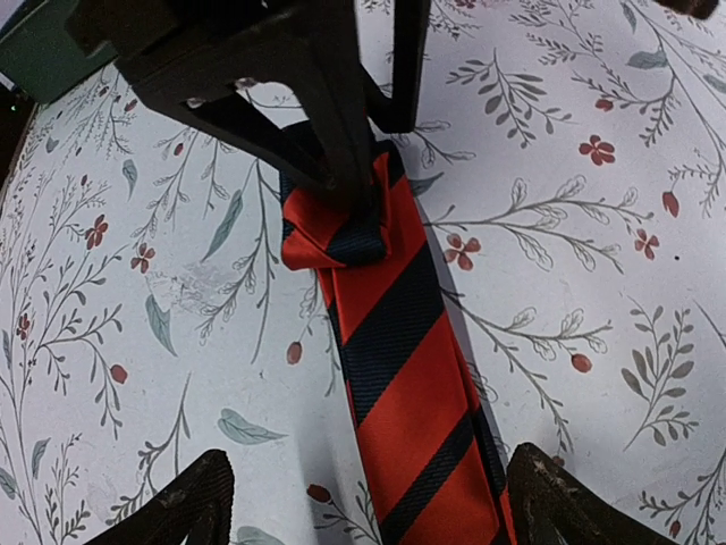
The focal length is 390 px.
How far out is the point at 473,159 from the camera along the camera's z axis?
0.15 meters

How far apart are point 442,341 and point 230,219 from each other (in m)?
0.10

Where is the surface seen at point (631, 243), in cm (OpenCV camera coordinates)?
(10.2, -1.0, 12.4)

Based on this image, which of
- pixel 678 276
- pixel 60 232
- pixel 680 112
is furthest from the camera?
pixel 60 232

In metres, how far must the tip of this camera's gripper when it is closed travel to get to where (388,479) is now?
0.01

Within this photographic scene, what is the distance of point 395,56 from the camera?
124mm

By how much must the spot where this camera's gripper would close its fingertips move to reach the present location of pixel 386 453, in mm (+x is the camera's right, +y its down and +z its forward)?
(5, 1, 11)

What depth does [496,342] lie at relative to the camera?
12.1 centimetres

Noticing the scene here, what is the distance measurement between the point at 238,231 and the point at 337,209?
5.0cm

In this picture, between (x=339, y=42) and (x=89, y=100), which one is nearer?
(x=339, y=42)

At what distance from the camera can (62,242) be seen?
17.9 cm

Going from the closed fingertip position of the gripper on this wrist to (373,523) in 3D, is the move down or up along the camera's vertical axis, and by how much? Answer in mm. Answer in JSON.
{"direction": "down", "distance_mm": 29}

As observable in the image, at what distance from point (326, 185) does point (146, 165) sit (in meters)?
0.13

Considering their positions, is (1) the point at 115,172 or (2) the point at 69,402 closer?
(2) the point at 69,402

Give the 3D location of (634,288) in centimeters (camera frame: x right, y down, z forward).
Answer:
(9.8, 0.7, 11.8)

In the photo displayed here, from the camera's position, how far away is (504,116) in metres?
0.15

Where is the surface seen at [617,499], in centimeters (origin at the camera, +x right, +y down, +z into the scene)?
(8.3, 7.6, 9.3)

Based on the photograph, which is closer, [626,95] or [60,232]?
[626,95]

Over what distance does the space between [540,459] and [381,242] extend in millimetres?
80

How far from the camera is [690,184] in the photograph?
0.13 meters

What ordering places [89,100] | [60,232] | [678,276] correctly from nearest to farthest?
1. [678,276]
2. [60,232]
3. [89,100]

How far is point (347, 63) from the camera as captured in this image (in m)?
0.08

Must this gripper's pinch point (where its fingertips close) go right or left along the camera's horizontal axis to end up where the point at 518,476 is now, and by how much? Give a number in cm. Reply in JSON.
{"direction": "right", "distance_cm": 3.8}

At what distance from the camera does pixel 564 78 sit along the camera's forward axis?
0.516 ft

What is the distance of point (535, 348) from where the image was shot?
118 mm

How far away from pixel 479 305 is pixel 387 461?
5.9 centimetres

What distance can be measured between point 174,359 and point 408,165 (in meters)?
0.12
